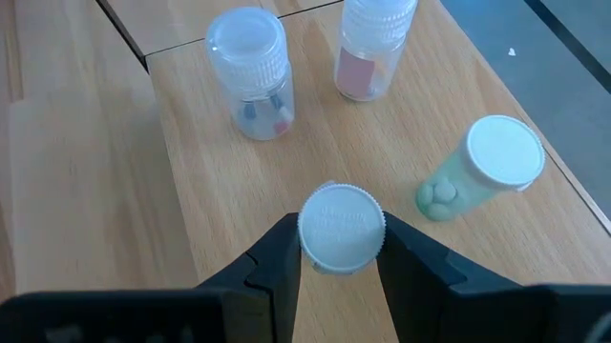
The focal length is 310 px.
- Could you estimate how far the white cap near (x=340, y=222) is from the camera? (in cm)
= 9.1
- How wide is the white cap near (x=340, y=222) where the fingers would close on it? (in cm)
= 2.5
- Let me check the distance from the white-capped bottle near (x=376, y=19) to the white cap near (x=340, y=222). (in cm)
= 9.4
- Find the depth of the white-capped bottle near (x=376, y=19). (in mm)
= 134
